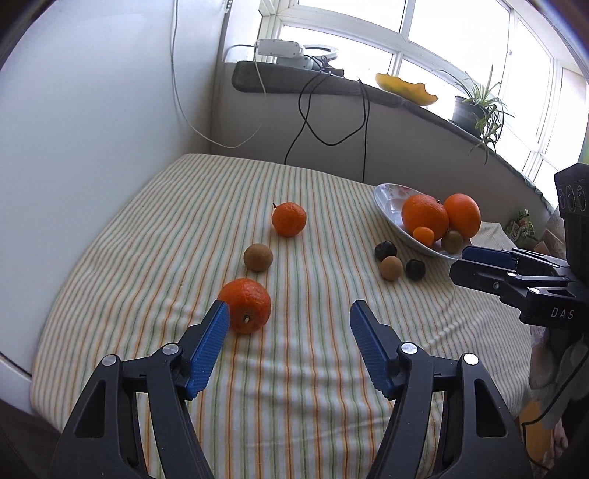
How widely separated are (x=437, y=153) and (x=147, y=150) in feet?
2.234

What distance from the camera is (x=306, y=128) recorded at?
493mm

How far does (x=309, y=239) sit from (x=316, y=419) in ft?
0.595

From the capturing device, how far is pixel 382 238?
27.4 centimetres

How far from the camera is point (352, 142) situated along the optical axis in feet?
1.682

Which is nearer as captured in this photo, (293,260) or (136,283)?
(136,283)

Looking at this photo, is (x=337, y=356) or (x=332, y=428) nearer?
(x=332, y=428)

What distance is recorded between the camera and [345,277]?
0.210 metres

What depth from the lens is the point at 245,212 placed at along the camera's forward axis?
0.263m

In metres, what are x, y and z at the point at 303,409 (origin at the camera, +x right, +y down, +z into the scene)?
(0.009, 0.103, 0.115)

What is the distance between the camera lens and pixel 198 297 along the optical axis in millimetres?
166

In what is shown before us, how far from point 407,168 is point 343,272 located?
1.608ft

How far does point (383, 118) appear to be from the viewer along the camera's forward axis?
1.518ft

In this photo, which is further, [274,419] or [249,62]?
[249,62]

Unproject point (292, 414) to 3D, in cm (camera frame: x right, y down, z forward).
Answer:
(0.2, 10.6, 11.3)

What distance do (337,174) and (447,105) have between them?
1.132 metres

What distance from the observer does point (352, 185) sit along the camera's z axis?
14.60 inches

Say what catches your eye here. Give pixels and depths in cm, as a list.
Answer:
- striped cloth-covered table (147,236): 20.4 cm
- round orange mandarin (246,310): 13.9 cm
